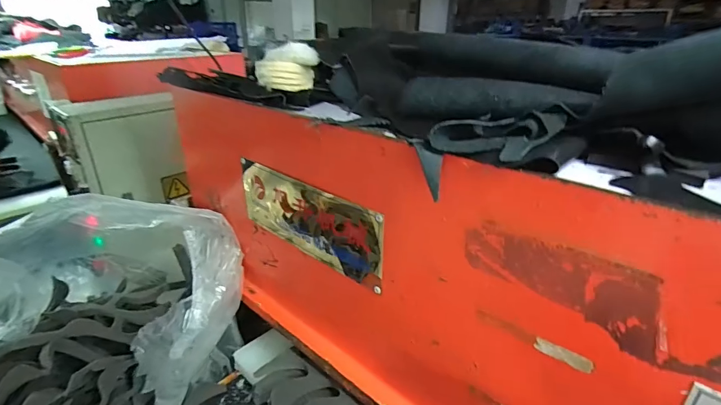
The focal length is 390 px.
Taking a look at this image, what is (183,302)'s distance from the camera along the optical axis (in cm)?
58.1

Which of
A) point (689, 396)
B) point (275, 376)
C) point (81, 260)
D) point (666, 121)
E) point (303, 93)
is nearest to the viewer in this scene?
point (689, 396)

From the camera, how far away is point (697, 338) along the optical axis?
0.810 feet

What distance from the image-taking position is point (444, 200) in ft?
1.147

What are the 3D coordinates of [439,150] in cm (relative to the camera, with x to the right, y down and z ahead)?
(6.6, -4.3, 33.0)

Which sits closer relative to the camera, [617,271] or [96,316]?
[617,271]

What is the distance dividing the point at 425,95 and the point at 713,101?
0.221 m

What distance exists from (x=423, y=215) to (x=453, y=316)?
0.107 meters

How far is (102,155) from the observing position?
99.2 centimetres

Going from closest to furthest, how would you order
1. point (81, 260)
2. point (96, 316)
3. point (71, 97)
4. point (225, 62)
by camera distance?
point (96, 316)
point (81, 260)
point (71, 97)
point (225, 62)

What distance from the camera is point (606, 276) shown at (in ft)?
0.896

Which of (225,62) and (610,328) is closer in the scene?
(610,328)

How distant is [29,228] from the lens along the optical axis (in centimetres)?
63.0

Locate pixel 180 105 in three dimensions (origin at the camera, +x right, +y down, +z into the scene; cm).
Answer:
(-31.5, -16.9, 68.9)

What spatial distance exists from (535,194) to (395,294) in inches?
8.18

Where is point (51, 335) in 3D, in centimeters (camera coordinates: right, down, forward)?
(-46.3, 20.0, 59.0)

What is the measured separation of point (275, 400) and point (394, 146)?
399mm

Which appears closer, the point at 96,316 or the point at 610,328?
the point at 610,328

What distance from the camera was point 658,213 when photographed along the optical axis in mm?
241

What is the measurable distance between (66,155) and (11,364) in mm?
612

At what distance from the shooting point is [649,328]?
0.265m

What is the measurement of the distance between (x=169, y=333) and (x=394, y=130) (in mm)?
431

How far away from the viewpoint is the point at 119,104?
99.2 centimetres
